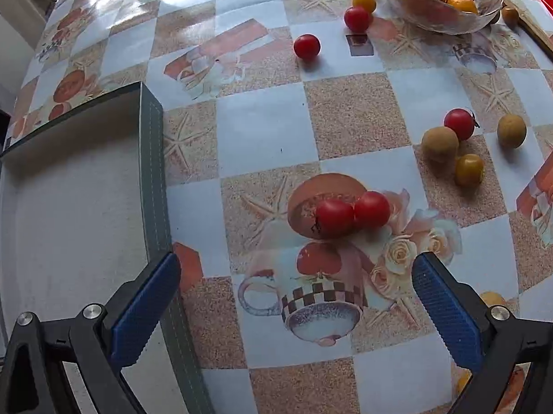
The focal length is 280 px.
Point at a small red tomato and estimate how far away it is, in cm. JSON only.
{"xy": [371, 207], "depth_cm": 15.3}
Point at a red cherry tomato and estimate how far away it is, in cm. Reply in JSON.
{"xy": [458, 119], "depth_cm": 16.4}
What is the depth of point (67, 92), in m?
0.220
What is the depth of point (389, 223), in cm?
16.5
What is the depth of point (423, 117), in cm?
18.6
